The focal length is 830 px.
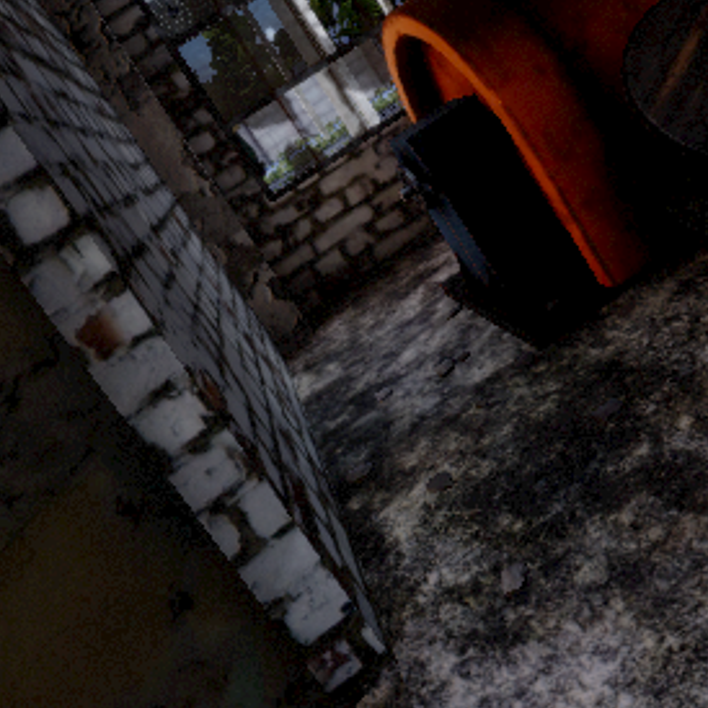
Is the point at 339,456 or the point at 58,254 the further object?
the point at 339,456

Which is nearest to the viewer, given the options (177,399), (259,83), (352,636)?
(177,399)

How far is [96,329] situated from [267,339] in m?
4.96

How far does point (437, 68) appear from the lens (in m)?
6.45

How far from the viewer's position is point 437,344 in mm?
6665

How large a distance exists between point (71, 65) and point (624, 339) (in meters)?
4.84

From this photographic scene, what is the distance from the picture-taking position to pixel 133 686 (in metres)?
2.90

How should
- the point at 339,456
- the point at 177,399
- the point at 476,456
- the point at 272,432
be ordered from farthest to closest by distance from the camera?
1. the point at 339,456
2. the point at 476,456
3. the point at 272,432
4. the point at 177,399

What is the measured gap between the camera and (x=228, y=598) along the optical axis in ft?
11.2

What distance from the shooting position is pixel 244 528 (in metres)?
3.46

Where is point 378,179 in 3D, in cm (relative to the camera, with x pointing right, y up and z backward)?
(29, 209, -948)

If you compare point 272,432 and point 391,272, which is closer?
point 272,432

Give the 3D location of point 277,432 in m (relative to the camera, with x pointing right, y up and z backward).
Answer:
(-0.42, -0.39, -4.67)

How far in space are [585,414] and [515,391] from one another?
0.69m

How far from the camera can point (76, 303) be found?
123 inches

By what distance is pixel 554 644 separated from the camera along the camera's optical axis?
132 inches

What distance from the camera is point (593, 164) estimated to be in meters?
5.06

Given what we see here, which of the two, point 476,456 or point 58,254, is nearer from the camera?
point 58,254

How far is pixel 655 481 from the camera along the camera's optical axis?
382cm

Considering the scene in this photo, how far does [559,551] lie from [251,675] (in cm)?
140

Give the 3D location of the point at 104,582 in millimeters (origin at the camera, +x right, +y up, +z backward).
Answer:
(-840, -739, -2942)

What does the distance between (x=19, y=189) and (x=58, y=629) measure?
150cm

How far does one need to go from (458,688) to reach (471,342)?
3.22 meters
